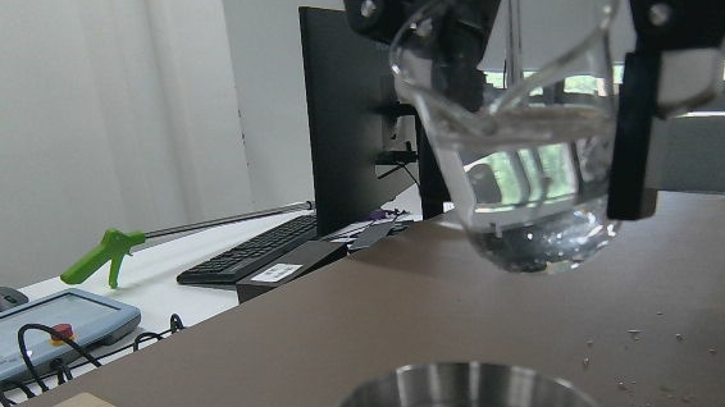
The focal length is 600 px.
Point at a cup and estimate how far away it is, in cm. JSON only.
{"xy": [502, 64], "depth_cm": 13.7}
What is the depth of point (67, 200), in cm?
243.5
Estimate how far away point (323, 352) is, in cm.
60.4
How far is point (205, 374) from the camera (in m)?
0.576
